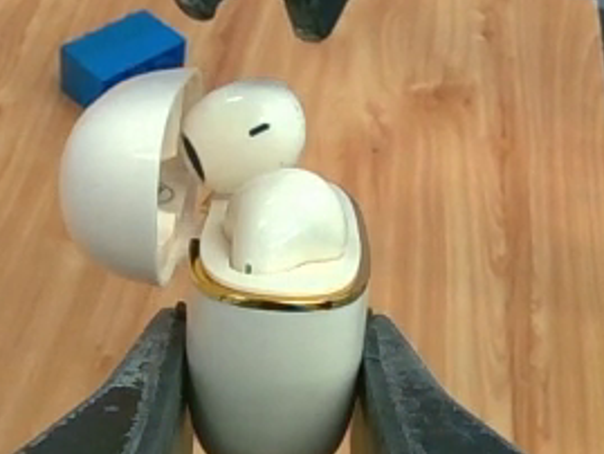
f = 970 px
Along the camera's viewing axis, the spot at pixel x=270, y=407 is 4.4 in out.
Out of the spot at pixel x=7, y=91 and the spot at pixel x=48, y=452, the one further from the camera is the spot at pixel x=7, y=91.
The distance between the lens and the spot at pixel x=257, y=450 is 4.6 in.
